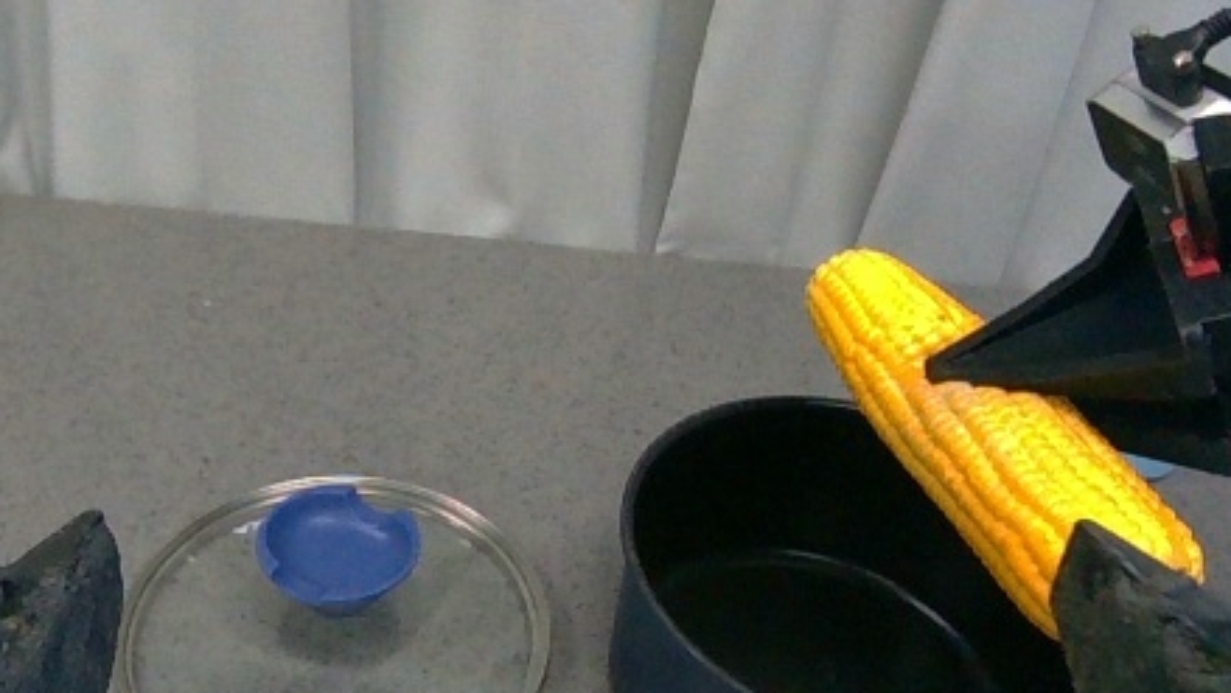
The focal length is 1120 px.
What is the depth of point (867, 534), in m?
0.468
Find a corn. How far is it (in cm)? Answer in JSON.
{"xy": [1016, 469], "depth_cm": 28.4}
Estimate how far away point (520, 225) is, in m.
0.730
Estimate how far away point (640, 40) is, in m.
0.648
